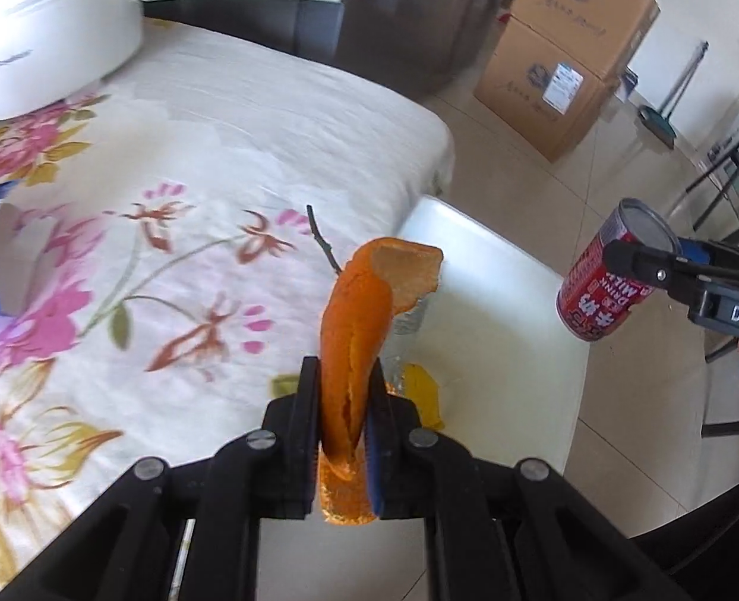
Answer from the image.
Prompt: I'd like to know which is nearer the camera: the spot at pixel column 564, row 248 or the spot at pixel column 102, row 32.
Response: The spot at pixel column 102, row 32

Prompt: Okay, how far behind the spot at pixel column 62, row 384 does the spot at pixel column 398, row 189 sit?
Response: 109 millimeters

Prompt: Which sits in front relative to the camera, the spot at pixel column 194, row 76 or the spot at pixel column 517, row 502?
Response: The spot at pixel column 517, row 502

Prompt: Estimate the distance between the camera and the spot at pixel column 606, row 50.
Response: 597 millimeters

